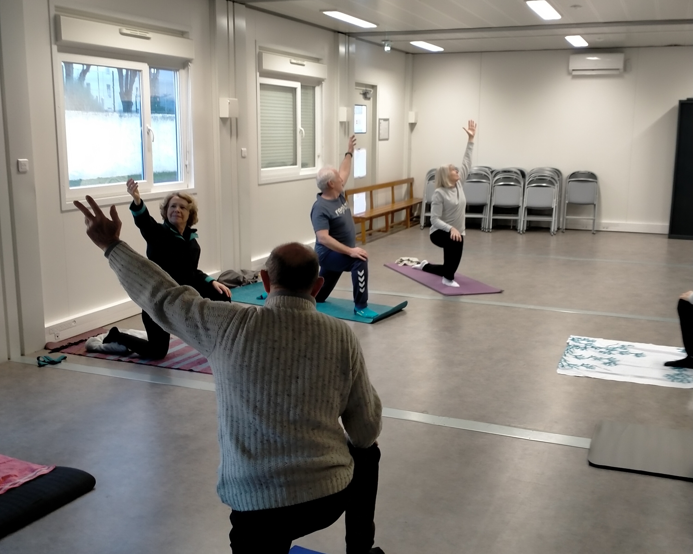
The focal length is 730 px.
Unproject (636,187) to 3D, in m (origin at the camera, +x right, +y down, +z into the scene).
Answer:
(4.40, -1.36, 11.05)

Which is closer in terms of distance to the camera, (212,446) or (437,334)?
(212,446)

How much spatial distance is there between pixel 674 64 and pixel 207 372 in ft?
29.3

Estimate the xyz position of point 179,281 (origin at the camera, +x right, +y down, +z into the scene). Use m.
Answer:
(-1.02, 0.03, 4.46)

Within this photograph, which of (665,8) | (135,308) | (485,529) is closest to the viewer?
(485,529)

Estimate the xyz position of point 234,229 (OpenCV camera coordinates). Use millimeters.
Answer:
(-1154, -485, 7469)

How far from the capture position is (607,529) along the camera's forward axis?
2.83 m

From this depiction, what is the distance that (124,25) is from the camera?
580 cm

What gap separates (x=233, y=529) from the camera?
1.91m

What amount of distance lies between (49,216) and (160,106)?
1.78 metres

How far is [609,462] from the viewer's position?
11.1ft

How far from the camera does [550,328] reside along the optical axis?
5766 millimetres

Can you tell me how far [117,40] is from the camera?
5645mm

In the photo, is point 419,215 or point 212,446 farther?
point 419,215

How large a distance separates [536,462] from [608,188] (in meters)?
8.66

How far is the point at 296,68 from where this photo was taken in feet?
27.5

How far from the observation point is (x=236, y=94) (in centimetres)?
729

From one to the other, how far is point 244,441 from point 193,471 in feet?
5.14

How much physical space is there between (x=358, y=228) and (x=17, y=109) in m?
6.51

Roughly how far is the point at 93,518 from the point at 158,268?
141 cm

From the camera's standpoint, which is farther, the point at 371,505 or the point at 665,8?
the point at 665,8

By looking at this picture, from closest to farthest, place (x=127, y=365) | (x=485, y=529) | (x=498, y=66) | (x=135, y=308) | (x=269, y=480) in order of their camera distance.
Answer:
(x=269, y=480) < (x=485, y=529) < (x=127, y=365) < (x=135, y=308) < (x=498, y=66)

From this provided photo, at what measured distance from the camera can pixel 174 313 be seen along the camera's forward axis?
6.39 feet
